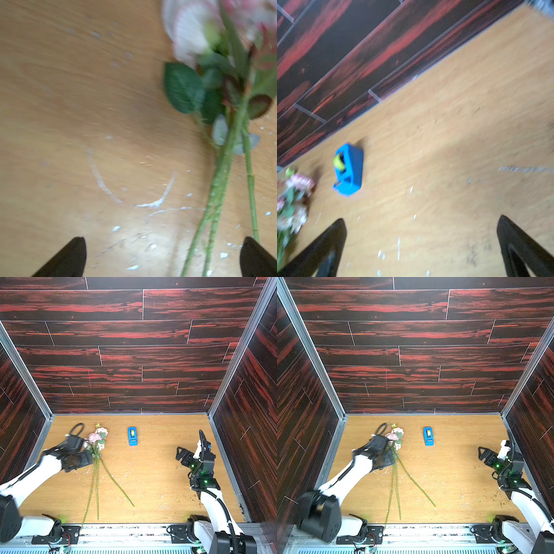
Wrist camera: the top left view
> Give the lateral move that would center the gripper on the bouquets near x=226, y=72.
0.064 meters right
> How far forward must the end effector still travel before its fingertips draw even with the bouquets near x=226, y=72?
0.113 meters
